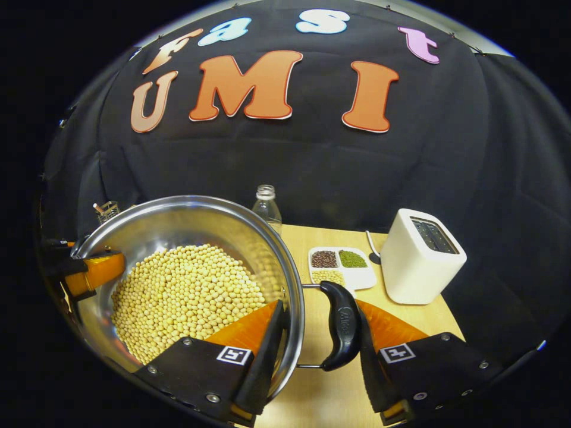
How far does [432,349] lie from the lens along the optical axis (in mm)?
42

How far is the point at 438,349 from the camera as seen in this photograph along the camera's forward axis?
0.040 metres

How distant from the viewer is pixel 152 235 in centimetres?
19.8

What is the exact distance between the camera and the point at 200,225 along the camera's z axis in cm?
21.0

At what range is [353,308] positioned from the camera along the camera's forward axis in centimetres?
10.1

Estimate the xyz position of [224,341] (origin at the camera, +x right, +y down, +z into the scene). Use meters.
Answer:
(-0.032, 0.068, 0.072)

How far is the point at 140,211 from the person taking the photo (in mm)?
185

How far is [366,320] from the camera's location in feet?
0.291

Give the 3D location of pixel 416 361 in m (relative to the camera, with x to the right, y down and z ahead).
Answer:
(0.046, 0.061, 0.038)

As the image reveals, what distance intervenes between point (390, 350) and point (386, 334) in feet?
0.069

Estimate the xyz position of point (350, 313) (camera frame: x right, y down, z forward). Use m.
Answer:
(0.037, 0.067, 0.098)

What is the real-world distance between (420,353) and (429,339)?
0.040 feet

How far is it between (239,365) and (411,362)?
65 mm

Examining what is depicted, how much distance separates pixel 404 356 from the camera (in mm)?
44

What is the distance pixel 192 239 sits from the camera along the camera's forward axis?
0.702ft
